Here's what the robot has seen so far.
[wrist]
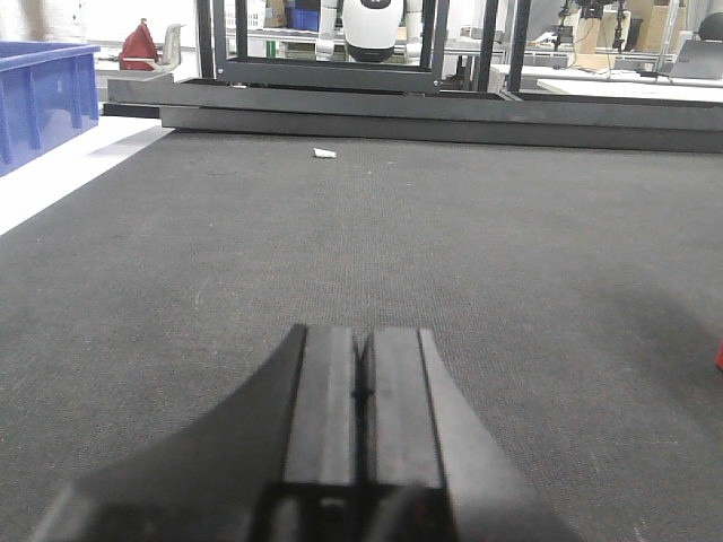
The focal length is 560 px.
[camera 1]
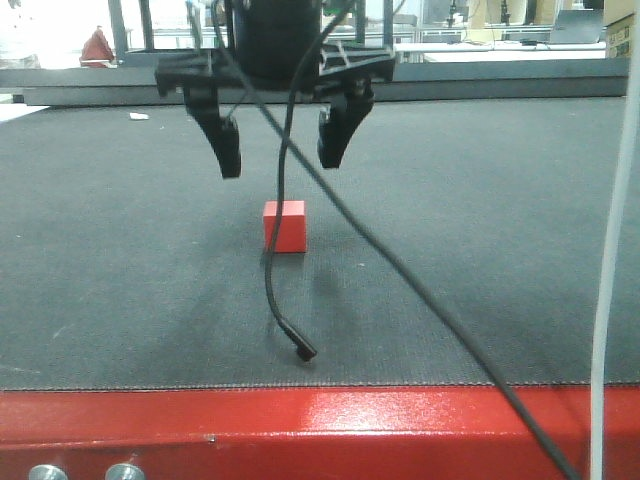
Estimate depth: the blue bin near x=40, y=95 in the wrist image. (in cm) 90.4 cm
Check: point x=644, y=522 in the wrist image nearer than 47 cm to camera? Yes
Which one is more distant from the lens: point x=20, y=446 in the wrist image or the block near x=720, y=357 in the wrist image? The block near x=720, y=357 in the wrist image
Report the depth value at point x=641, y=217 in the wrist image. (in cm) 66.9 cm
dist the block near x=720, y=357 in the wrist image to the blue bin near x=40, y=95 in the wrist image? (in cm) 96.6 cm
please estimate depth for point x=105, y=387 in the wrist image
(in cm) 32.8 cm
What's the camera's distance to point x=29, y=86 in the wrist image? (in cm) 86.1 cm
